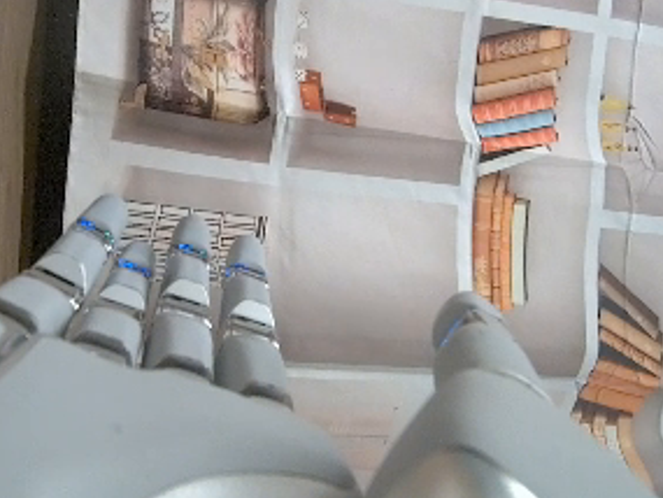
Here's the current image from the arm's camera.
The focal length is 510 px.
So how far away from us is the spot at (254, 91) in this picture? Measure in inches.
18.4 inches
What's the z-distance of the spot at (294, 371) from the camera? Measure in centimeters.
49.8 centimeters
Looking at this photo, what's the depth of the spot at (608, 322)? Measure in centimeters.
60.4 centimeters
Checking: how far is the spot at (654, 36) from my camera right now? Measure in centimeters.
62.9 centimeters
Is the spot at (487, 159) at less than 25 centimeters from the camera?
no
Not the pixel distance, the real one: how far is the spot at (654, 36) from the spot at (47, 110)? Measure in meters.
0.648 meters
